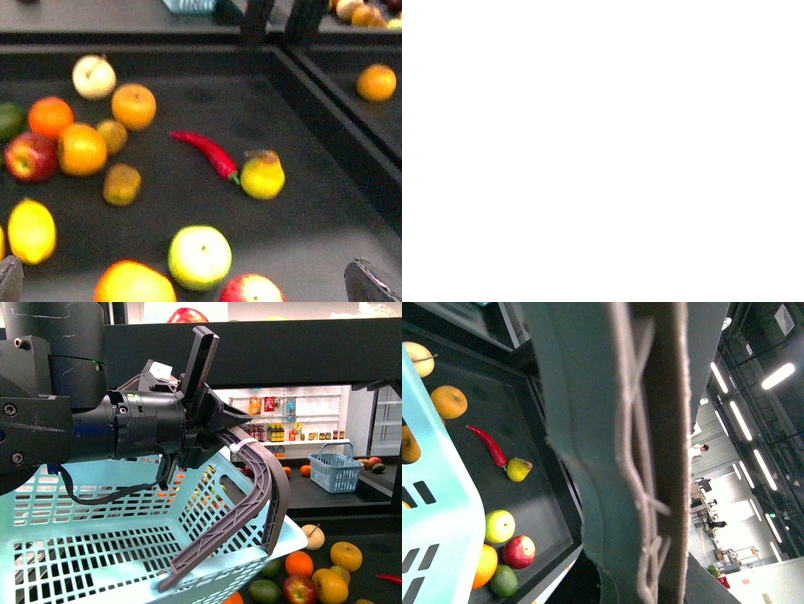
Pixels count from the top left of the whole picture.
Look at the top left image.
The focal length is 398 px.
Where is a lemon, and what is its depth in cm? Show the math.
Location: (32, 230)
Edges: (31, 200), (31, 264)
Size in pixels = 264 - 200 = 64 px
Physical size ≈ 9.2 cm
Distance from the camera = focal length × physical size / size in pixels = 398 × 9.2 / 64 = 57.2 cm
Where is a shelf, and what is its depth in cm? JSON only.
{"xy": [328, 208], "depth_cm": 69.1}
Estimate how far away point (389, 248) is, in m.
0.643
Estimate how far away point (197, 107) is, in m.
0.884
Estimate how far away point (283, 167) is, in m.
0.761
